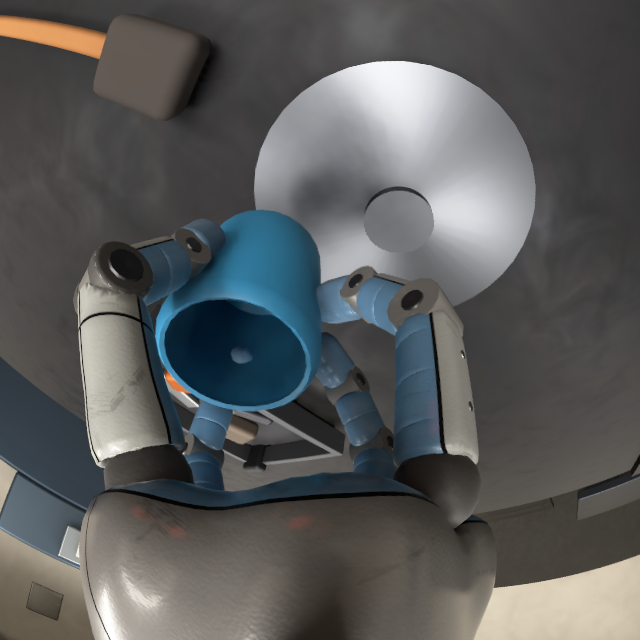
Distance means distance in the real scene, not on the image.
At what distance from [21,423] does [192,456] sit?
10.207ft

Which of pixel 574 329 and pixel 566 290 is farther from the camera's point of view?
pixel 574 329

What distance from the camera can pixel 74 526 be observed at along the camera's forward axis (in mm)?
1738

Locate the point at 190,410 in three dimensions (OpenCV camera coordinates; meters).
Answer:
(-0.178, 0.125, 0.397)

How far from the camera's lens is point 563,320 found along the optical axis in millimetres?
201

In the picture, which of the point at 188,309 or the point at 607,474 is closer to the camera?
the point at 188,309

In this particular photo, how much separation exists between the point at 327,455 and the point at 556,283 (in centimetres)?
30.2

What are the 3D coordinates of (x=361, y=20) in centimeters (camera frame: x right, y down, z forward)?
(1.9, -13.8, 9.8)

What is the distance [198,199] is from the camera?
0.596 ft

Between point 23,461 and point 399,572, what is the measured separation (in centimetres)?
318.3

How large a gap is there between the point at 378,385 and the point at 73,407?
77.5 cm

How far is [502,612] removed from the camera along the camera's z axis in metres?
2.041

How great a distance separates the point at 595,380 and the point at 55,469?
3.265m

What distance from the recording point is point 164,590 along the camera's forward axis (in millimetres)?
23

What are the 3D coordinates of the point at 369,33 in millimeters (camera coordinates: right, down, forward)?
(23, -133, 102)

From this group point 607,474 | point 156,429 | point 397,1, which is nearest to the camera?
point 156,429

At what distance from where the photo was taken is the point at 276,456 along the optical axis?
1.346 ft

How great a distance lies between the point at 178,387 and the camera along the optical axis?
29.4 centimetres

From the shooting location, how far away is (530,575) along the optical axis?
2161mm

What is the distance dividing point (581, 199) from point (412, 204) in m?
0.115

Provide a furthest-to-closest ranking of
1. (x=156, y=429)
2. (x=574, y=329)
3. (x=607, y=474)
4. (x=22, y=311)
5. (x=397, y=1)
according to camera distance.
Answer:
(x=607, y=474) > (x=22, y=311) > (x=574, y=329) > (x=397, y=1) > (x=156, y=429)

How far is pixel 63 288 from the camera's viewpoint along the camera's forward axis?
271 mm

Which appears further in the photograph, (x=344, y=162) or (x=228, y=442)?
(x=228, y=442)
